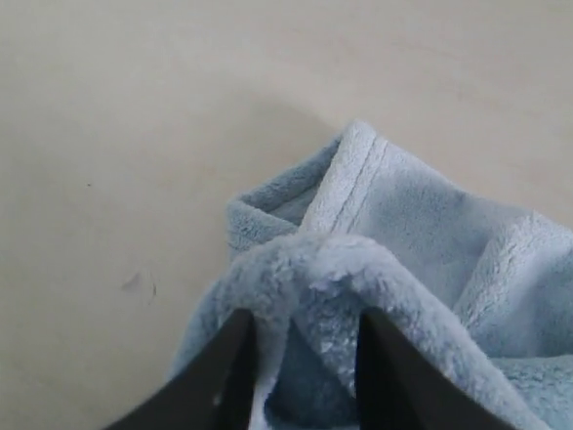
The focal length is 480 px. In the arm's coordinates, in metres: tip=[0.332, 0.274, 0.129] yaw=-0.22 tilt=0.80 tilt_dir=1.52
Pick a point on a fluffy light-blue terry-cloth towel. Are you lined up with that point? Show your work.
Fluffy light-blue terry-cloth towel: at (509, 300)
Going straight down, the gripper lands at: (351, 391)
Error right in the picture ≈ 0.071 m
Error up in the picture ≈ 0.030 m
Picture right, in the arm's axes = (cos(yaw), sin(yaw)) = (cos(-0.22), sin(-0.22)) = (0.976, -0.218)
Picture up, in the arm's axes = (-sin(yaw), cos(yaw)) = (0.218, 0.976)
Move = error right × picture right + error up × picture up = 0.071 × (0.976, -0.218) + 0.030 × (0.218, 0.976) = (0.076, 0.014) m
Target = tip + move = (0.332, 0.274) + (0.076, 0.014) = (0.408, 0.288) m
Distance to move = √(0.076² + 0.014²) = 0.077 m
Lined up (within 0.02 m)? 0.077 ≥ 0.02, so no
